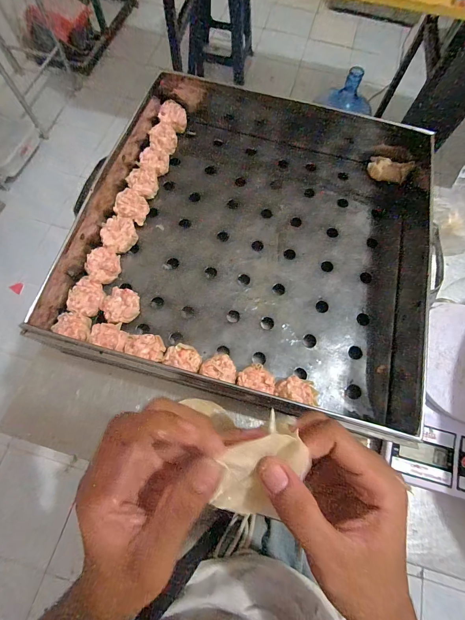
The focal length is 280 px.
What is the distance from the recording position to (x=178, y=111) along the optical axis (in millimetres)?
418

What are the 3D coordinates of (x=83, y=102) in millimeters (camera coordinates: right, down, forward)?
(-865, -1206, 1628)

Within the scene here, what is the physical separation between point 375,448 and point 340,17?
2.532 metres

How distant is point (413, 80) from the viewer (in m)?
1.205

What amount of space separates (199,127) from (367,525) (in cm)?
50.8

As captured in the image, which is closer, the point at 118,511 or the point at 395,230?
the point at 118,511

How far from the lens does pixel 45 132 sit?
1479 millimetres

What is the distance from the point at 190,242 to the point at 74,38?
1.952 m

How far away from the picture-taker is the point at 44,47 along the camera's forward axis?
1421mm

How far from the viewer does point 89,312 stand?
320 millimetres

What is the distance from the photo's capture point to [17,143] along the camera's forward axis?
1.342 meters

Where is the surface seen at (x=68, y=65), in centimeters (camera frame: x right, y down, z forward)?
(-86.8, -129.6, 148.8)

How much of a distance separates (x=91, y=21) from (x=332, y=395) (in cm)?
238.4

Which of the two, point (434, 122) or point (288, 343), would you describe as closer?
point (288, 343)

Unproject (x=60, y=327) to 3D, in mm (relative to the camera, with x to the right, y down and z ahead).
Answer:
(-187, 19, 304)

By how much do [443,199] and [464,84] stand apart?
86.5 cm

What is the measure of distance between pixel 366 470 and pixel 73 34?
2281 millimetres

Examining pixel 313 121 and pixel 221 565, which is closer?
pixel 221 565

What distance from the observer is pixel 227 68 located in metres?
1.589

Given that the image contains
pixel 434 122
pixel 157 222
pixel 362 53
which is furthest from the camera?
pixel 362 53

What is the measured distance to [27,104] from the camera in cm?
136.6

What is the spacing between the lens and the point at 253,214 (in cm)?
39.7

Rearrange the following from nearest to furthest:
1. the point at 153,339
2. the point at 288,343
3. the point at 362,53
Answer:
the point at 153,339 < the point at 288,343 < the point at 362,53
